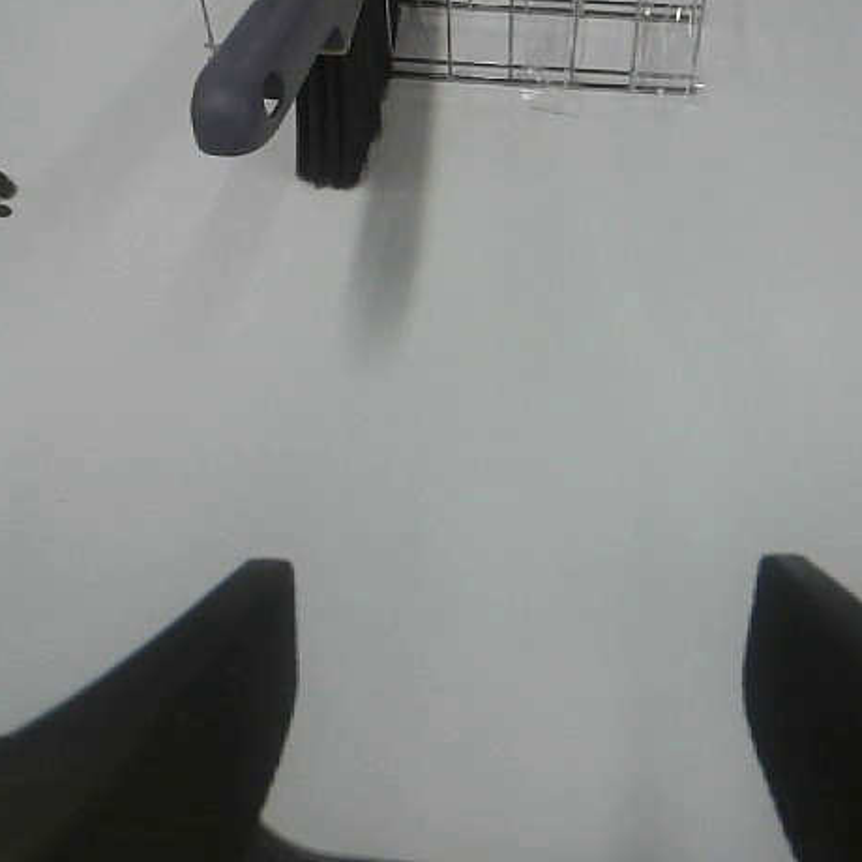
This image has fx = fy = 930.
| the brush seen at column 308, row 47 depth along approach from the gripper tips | 30.7 centimetres. |
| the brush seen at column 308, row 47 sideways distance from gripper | 8.0 centimetres to the left. |
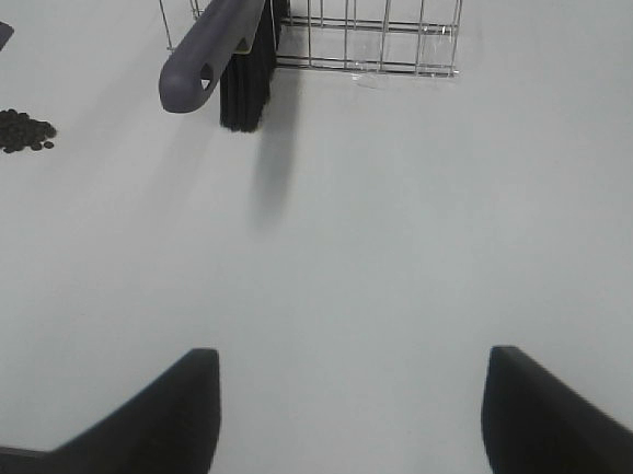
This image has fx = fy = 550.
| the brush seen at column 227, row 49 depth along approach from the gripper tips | 30.7 centimetres. |
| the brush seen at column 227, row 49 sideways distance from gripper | 8.0 centimetres to the left. |
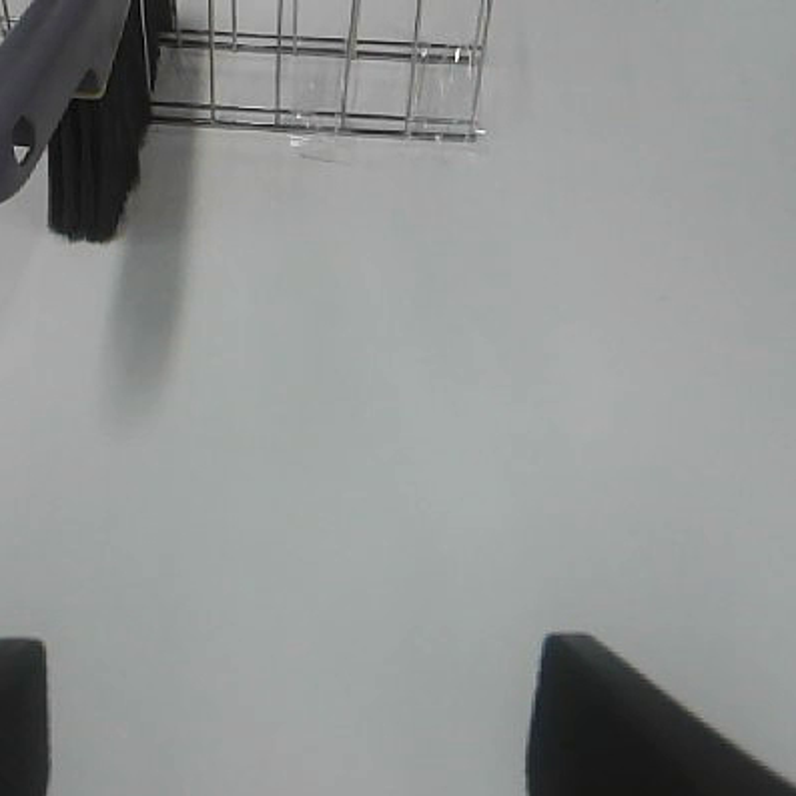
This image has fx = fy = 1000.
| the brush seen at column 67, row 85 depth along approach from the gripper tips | 31.8 centimetres. |
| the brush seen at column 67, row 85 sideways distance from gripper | 7.9 centimetres to the left. |
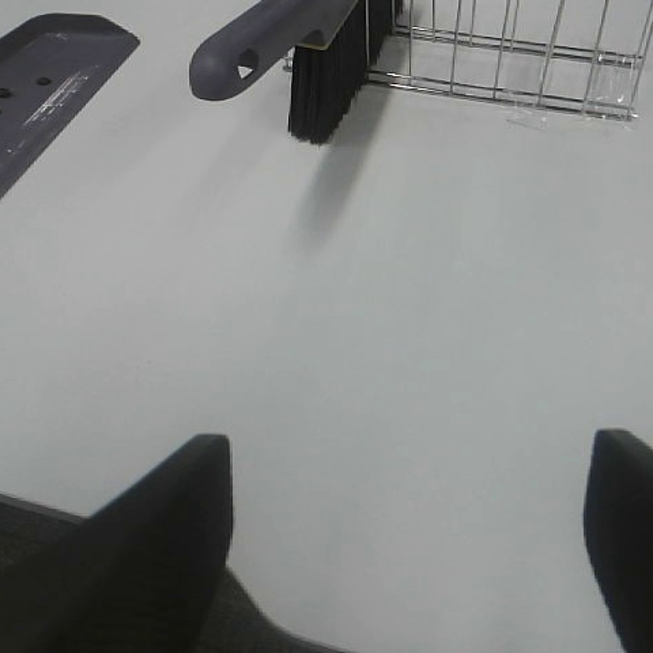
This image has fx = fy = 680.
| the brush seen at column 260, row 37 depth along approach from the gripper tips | 26.9 centimetres. |
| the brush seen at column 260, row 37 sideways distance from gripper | 6.8 centimetres to the left. |
